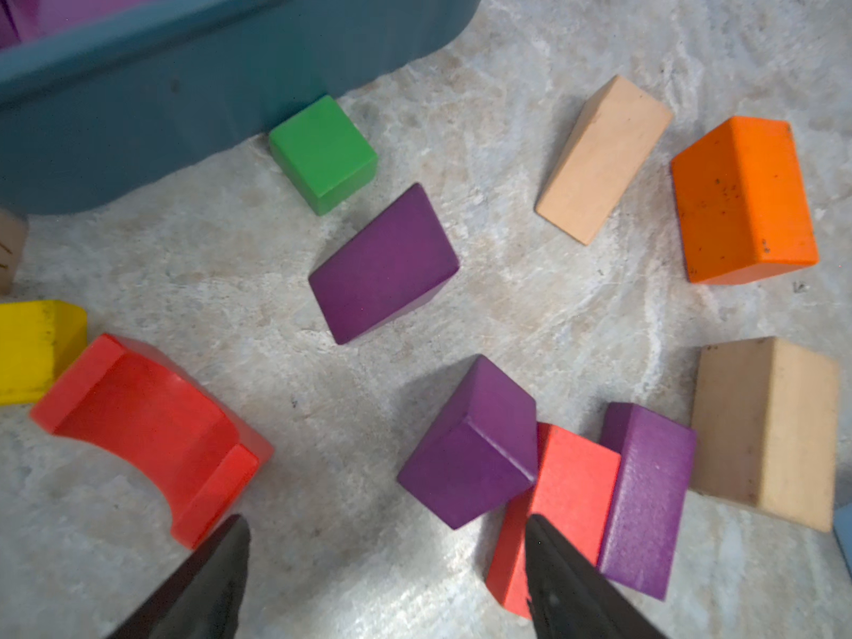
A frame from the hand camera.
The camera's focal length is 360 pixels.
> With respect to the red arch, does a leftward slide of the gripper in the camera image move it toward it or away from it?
toward it
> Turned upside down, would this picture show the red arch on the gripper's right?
yes
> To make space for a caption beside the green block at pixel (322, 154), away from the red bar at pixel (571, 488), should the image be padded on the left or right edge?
left
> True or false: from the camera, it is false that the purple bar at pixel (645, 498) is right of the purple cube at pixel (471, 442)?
false
